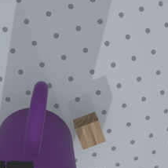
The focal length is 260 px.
Report the point-to-point distance between the block seen at <89, 130> and the point at <42, 63>. Roughly is fine. 7 cm
Say the depth of the mug seen at <45, 162>. Roughly is fine. 14 cm
Let me know whether the block seen at <89, 130> is farther from the camera than 8.8 cm. Write 1 for yes and 0 for no. 1
